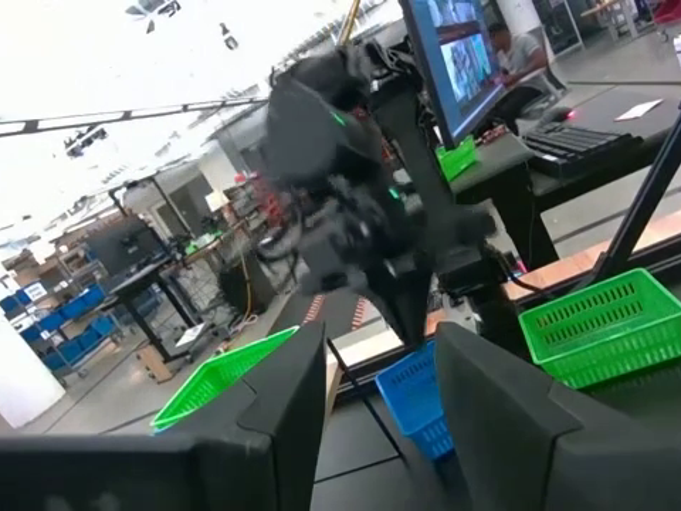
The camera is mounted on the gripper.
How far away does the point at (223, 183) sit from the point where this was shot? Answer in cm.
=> ~491.0 centimetres.
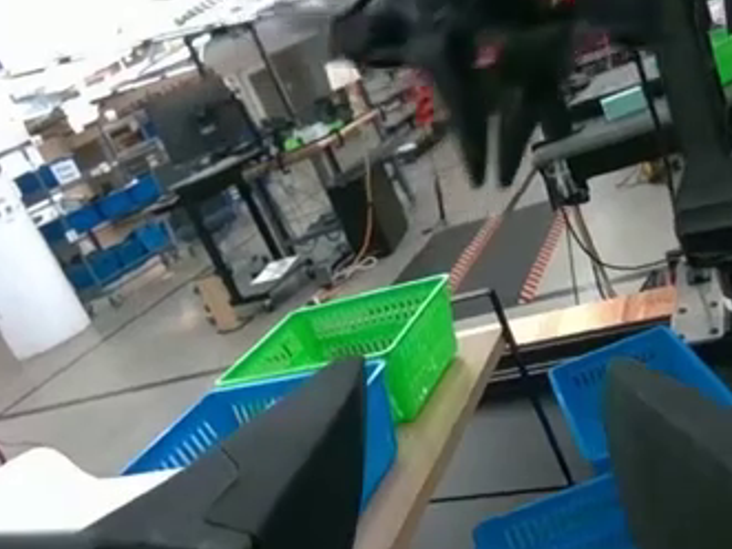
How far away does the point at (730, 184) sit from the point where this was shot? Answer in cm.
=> ~56.6 centimetres.
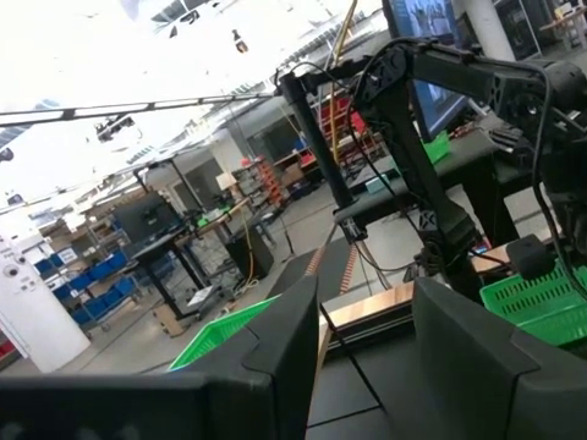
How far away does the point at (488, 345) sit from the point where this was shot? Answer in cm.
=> ~6.4 centimetres.
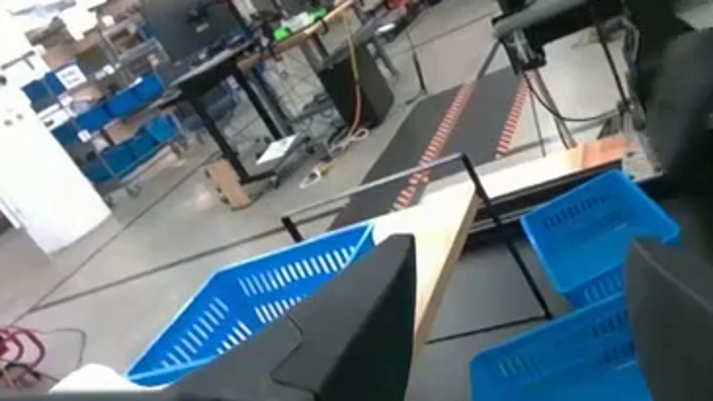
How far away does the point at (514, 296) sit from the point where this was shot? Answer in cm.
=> ~64.5 centimetres.
